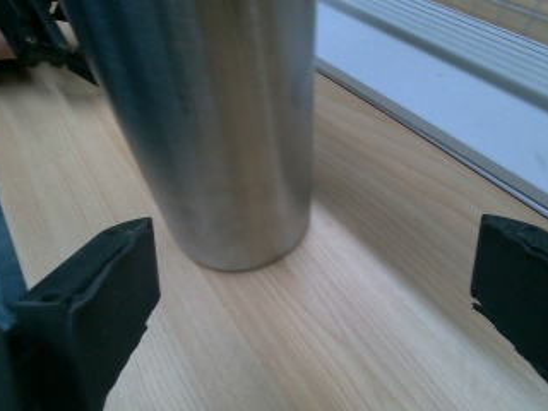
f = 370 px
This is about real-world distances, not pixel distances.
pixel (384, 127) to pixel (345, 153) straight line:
0.041 metres
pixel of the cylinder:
(214, 129)
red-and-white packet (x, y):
no red-and-white packet in this image
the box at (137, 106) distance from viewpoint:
no box visible
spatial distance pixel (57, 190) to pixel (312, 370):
0.202 metres
